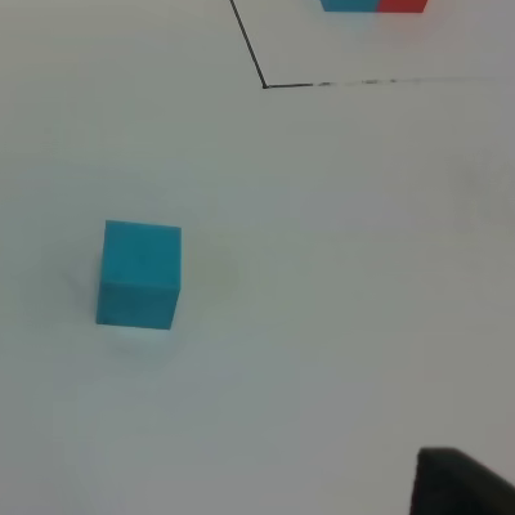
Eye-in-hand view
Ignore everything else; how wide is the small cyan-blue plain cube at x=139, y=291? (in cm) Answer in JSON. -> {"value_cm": 3.7}
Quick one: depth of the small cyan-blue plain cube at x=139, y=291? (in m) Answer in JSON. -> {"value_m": 0.365}
